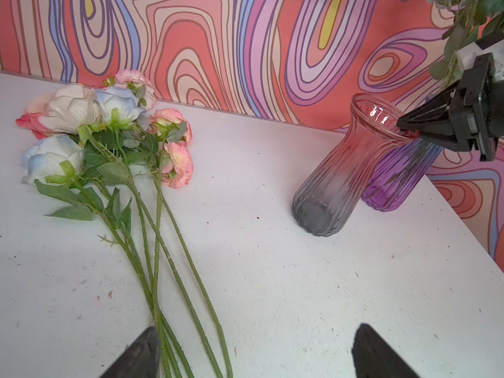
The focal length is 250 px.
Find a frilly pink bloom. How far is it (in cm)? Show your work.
Position in the image: (176, 172)
Opposite edges: (164, 165), (192, 165)
Span in the image = 192 - 164 = 28 px
Actual span ≈ 4.5 cm
Depth = focal length · actual span / span in the image = 250 · 4.5 / 28 = 40.2 cm
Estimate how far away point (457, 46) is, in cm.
41.9
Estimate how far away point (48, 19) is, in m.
0.454
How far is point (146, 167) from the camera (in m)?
0.433
